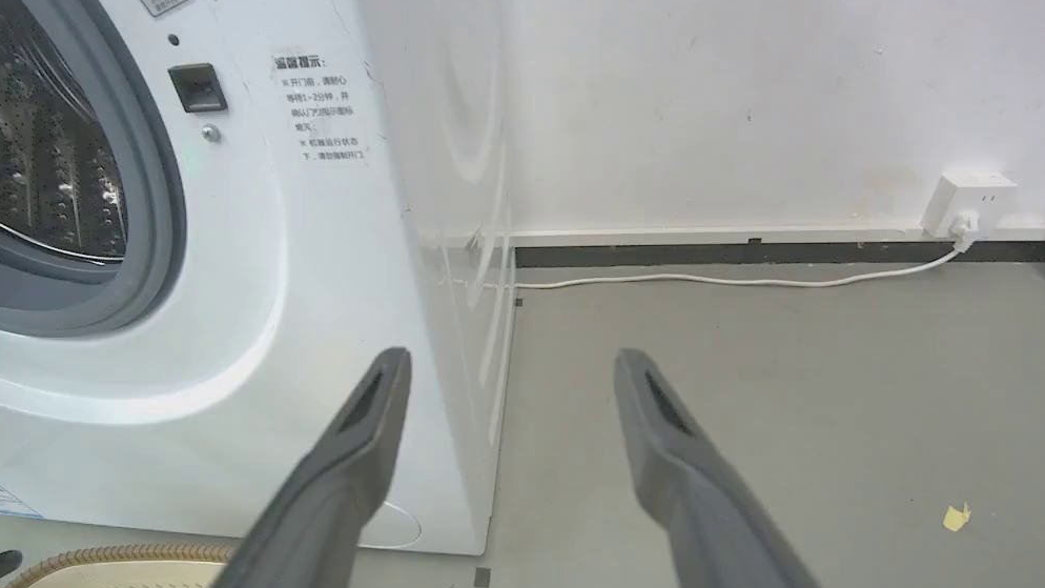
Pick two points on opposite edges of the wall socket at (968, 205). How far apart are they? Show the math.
Real size ≈ 11.8 cm
Endpoints: (928, 205), (1012, 205)
Size in pixels = 1012 - 928 = 84 px
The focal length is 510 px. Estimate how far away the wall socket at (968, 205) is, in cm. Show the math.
Distance from the camera = focal length × real size / size in pixels = 510 × 11.8 / 84 = 71.6 cm
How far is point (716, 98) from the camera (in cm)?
70.6
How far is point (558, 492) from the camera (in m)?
0.601
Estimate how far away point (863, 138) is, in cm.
72.1
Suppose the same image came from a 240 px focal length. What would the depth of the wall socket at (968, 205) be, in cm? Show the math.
Distance from the camera = focal length × real size / size in pixels = 240 × 11.8 / 84 = 33.7 cm
